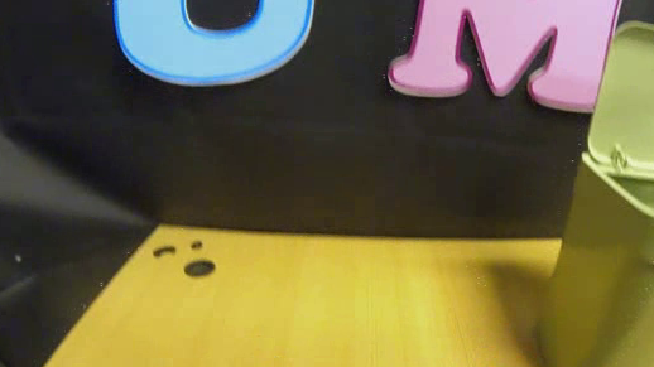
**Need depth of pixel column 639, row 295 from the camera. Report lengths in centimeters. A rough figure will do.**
around 27 centimeters

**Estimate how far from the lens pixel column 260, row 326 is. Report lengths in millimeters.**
around 517 millimeters

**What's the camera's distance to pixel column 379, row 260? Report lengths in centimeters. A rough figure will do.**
around 68 centimeters

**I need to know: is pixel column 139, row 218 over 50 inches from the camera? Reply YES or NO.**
NO

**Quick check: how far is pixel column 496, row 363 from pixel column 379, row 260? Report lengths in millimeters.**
around 298 millimeters

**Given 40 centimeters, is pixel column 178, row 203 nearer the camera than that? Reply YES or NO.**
NO

